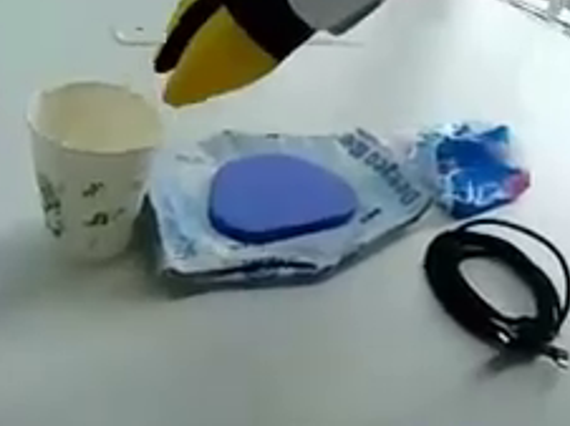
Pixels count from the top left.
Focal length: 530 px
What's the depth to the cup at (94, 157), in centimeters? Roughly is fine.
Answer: Around 23 centimeters
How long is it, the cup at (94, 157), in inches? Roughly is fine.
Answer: Around 4 inches
